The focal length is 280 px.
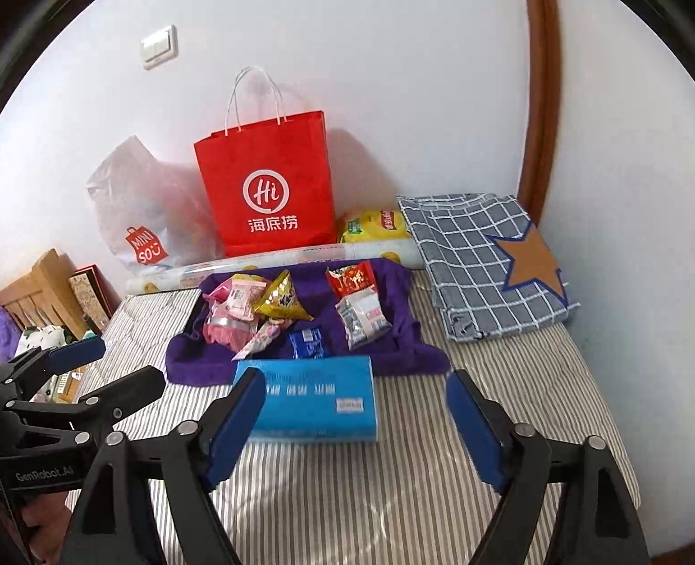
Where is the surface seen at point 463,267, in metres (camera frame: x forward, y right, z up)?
(0.423, 0.188, 0.026)

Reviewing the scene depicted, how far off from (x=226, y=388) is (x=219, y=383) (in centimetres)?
1.2

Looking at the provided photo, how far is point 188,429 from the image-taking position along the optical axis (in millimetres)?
65

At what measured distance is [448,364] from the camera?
32.9 cm

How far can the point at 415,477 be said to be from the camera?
0.741 ft

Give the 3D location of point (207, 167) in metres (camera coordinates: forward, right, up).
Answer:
(0.410, -0.245, 0.202)

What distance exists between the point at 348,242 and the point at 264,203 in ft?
0.58

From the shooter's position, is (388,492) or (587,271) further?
(587,271)

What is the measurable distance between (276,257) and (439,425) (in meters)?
0.37

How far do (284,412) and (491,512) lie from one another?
0.24 metres

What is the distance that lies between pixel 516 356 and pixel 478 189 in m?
0.41

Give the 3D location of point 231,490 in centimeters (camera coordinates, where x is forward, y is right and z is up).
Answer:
(21.7, -12.9, -22.2)

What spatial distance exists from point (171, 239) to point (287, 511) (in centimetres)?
49.0

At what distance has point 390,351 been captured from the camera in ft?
1.14

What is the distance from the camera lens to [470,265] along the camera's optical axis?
0.43 m

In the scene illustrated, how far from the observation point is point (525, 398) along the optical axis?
0.28m

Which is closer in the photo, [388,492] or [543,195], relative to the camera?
[388,492]

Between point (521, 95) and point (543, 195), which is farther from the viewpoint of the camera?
point (543, 195)

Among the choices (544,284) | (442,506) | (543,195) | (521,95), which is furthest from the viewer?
(543,195)

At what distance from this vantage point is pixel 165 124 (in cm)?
43.2

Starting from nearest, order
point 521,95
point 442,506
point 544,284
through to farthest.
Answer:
point 442,506 → point 544,284 → point 521,95

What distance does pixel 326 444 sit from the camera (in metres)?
0.27

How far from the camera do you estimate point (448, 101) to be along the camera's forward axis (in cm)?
45.0
